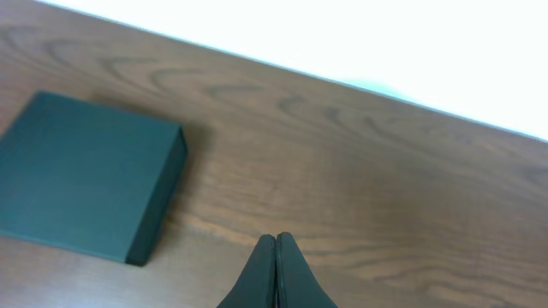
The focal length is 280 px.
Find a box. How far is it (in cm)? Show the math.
Location: (92, 156)
Opposite edges: (69, 249), (103, 106)
Apparent size = √((103 − 69)² + (249 − 106)²) = 147 px
True size ≈ 18.3 cm
Distance = focal length × true size / apparent size = 280 × 18.3 / 147 = 34.9 cm
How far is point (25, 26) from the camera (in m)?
0.523
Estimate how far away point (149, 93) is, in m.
0.493
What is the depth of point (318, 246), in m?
0.415
